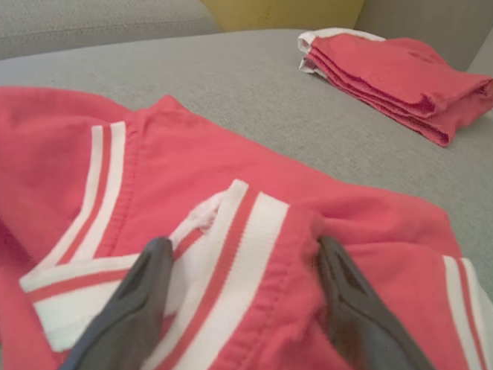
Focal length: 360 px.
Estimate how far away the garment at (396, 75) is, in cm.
34.8
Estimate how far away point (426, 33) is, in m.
0.711
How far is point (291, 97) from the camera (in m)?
0.309
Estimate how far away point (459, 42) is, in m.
0.735
